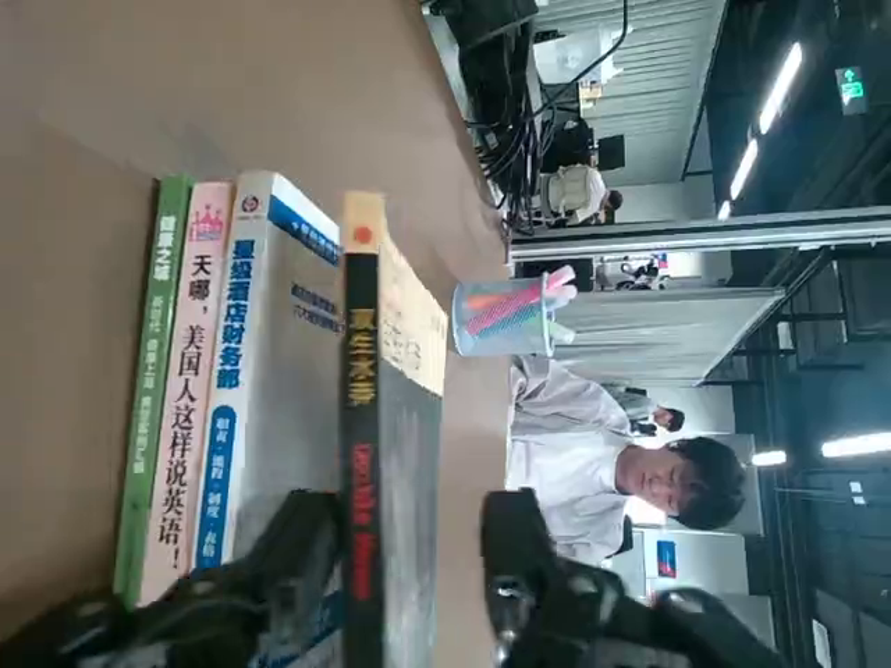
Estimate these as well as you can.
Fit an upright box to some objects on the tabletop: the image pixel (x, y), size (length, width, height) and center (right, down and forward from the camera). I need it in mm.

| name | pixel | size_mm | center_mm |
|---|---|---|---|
| pink book | [169, 553] | [136, 5, 28] | [-92, 15, 177] |

